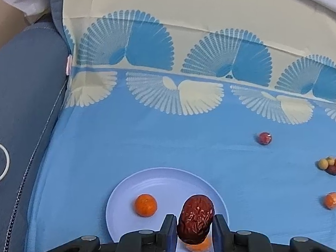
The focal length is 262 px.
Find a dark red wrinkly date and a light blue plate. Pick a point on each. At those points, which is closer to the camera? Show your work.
Dark red wrinkly date: pixel (197, 219), depth ≈ 14.4 cm
Light blue plate: pixel (165, 178), depth ≈ 47.6 cm
Depths: 14.4 < 47.6
Closer to the camera: dark red wrinkly date
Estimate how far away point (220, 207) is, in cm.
44.4
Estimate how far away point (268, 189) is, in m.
0.52
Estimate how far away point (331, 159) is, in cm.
59.8
